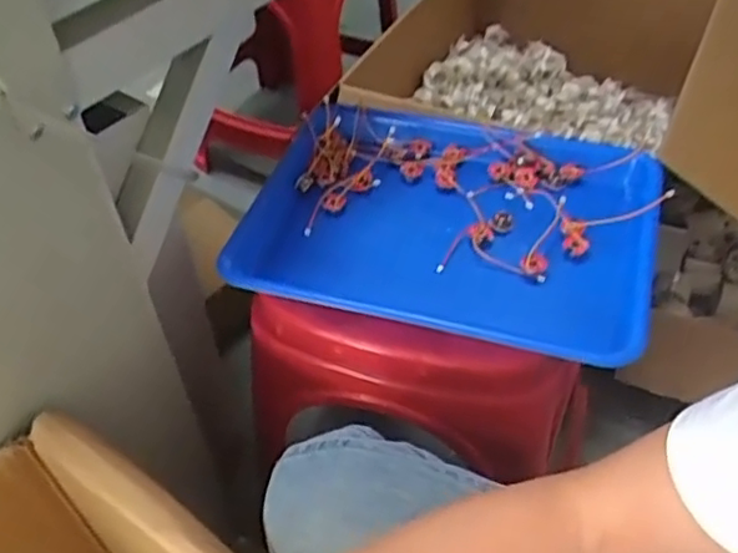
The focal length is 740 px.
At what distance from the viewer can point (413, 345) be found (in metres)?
0.564

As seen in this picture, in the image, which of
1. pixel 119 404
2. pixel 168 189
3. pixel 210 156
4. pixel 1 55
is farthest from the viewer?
pixel 210 156

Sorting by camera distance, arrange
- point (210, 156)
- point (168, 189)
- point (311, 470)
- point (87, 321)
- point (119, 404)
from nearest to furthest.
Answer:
point (311, 470) < point (168, 189) < point (87, 321) < point (119, 404) < point (210, 156)

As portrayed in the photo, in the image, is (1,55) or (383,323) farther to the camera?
(383,323)

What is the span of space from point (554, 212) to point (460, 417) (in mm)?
193

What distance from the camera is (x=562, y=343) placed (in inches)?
20.80

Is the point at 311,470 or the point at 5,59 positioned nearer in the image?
the point at 5,59

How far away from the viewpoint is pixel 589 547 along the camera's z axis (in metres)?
0.380

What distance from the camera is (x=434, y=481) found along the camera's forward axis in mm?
461

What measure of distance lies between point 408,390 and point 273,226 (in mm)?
180

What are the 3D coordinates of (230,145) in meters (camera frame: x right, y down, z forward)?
(-0.267, -0.253, 1.422)

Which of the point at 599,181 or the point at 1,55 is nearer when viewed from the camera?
the point at 1,55

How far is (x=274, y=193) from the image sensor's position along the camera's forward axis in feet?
2.187

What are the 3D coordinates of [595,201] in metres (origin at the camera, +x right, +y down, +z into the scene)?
(0.212, -0.071, 0.692)

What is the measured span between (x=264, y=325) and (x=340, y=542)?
245 mm

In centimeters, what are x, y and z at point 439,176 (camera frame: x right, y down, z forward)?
(6.6, -9.4, 69.1)

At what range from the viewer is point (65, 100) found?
1.465ft

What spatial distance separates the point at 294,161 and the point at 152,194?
21.3 centimetres

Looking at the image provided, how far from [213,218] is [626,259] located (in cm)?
71.1

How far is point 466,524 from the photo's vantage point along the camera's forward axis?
0.398m

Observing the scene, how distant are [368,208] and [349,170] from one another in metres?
0.075

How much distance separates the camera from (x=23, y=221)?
1.696 ft

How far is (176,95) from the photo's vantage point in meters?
0.571
